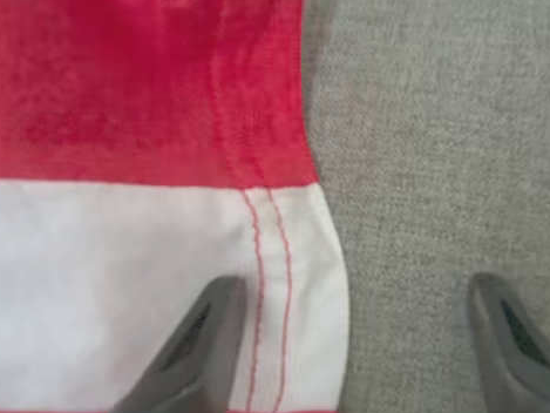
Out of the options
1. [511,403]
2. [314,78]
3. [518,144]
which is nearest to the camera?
[511,403]

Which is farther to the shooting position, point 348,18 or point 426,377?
point 348,18

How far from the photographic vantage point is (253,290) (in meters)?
0.107

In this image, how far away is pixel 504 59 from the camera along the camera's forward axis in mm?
105

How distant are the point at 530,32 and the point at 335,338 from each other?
68 mm

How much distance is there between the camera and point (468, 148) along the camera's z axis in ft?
0.335

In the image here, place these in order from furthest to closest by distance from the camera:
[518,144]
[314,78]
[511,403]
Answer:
[314,78]
[518,144]
[511,403]

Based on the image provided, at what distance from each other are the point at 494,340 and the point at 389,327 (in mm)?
21

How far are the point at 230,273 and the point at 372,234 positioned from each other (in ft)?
0.089

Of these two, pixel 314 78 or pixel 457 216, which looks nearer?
pixel 457 216

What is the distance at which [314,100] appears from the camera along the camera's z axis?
0.119 meters

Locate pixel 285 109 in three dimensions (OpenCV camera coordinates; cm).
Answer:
(0.2, -1.9, 11.6)

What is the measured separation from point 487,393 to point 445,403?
1.1 cm

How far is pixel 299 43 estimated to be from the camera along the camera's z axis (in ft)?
0.383

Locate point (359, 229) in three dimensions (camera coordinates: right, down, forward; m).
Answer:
(0.016, 0.004, 0.106)

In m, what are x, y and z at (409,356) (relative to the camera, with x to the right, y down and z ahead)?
(0.023, 0.026, 0.095)

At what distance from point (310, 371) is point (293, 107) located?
0.167 feet

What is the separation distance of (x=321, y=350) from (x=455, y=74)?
58 millimetres

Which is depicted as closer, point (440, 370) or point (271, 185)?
point (440, 370)

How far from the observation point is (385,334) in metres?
0.098

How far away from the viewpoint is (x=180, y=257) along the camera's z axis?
11.0cm

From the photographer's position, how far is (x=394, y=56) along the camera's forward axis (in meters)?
0.115

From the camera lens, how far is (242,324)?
0.103 metres
